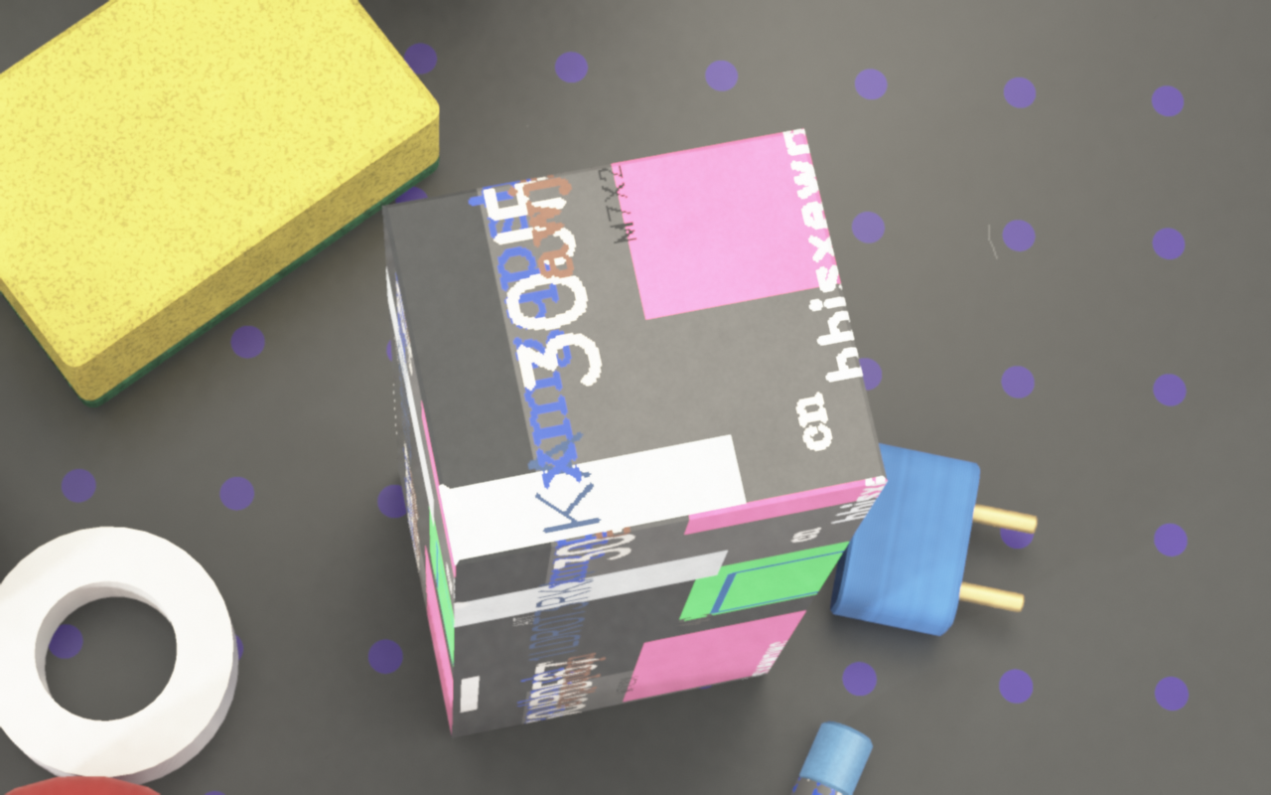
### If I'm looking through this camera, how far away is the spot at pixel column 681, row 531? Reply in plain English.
From the viewpoint of this photo, the spot at pixel column 681, row 531 is 52.7 cm away.

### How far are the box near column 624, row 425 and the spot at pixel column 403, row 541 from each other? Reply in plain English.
The Euclidean distance from the box near column 624, row 425 to the spot at pixel column 403, row 541 measures 20.9 cm.

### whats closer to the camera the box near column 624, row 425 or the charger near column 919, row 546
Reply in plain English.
Out of the box near column 624, row 425 and the charger near column 919, row 546, closest to the camera is the box.

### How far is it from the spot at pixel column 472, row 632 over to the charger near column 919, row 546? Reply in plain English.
Going straight from the spot at pixel column 472, row 632 to the charger near column 919, row 546 covers 15.9 cm.

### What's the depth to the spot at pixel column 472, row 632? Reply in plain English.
Measured from the camera, the spot at pixel column 472, row 632 is 58.0 cm away.

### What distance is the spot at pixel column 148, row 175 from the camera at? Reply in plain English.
In camera coordinates, the spot at pixel column 148, row 175 has a depth of 69.8 cm.

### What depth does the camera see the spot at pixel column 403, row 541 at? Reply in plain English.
The range from the camera to the spot at pixel column 403, row 541 is 72.2 cm.

